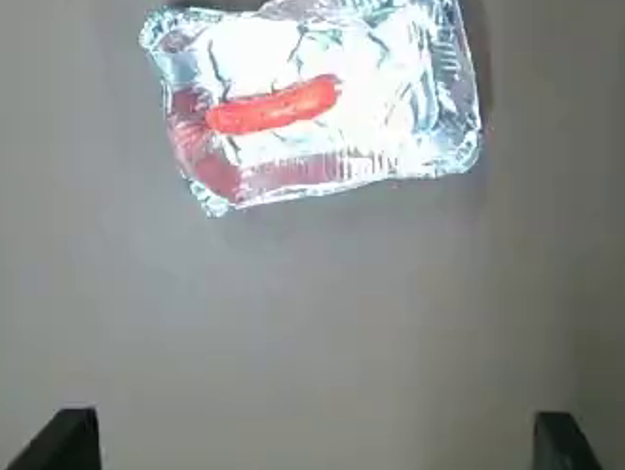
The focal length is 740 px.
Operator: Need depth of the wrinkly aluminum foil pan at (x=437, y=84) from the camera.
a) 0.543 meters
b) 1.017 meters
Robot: a
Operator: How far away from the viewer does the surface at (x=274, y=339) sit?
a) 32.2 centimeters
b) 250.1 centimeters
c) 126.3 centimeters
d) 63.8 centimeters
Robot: d
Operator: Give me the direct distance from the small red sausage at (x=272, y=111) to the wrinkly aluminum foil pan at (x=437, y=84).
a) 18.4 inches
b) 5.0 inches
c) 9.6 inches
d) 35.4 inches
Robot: b
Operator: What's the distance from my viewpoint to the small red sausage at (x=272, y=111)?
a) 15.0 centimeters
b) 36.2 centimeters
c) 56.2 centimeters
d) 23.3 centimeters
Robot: c
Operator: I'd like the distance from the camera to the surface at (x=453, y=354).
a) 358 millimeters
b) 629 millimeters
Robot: b
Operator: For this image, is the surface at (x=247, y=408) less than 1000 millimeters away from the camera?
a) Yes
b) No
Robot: a
